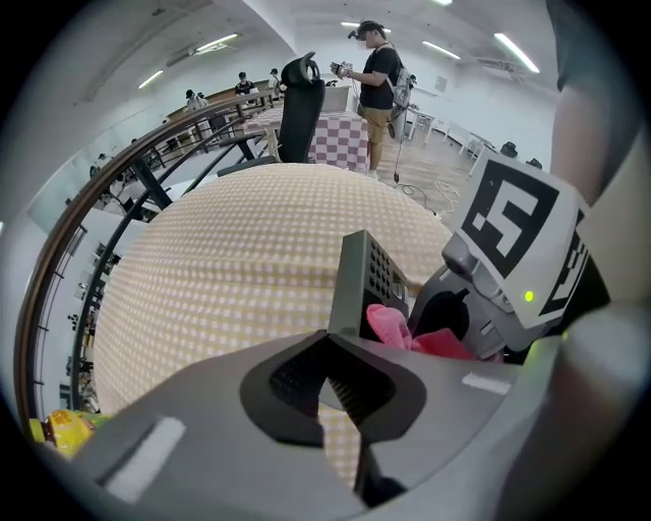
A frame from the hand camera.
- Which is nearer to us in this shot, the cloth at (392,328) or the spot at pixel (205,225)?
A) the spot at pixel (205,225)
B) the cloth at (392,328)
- B
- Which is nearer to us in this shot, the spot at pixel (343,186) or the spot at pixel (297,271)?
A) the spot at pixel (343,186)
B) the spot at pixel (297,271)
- B
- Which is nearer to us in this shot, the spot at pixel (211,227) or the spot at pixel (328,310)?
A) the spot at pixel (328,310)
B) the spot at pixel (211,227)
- A
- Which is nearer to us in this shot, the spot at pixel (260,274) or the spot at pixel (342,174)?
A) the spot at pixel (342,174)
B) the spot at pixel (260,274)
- B
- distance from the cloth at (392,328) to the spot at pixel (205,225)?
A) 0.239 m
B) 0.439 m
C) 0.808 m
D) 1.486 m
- B
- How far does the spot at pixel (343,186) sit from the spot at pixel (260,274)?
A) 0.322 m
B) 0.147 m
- A
